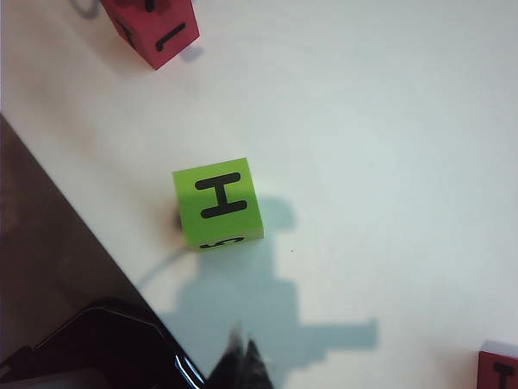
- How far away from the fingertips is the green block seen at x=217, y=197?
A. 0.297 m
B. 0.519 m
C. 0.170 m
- C
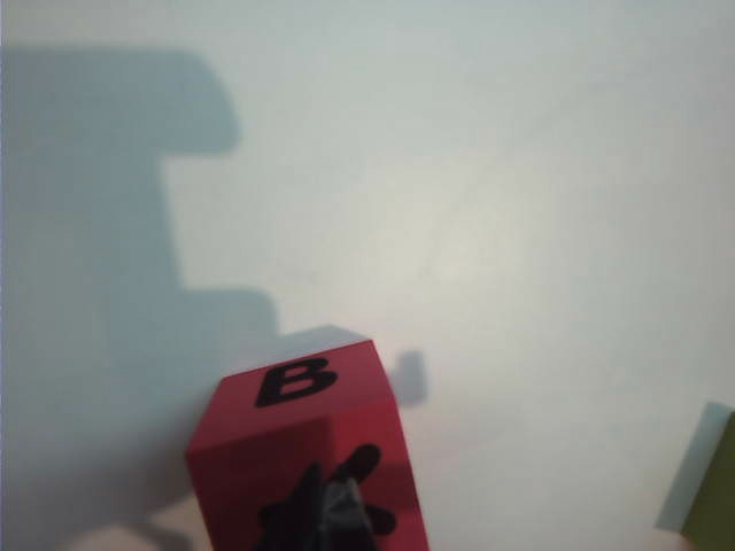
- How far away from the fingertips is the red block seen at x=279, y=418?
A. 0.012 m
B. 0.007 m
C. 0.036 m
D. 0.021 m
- C
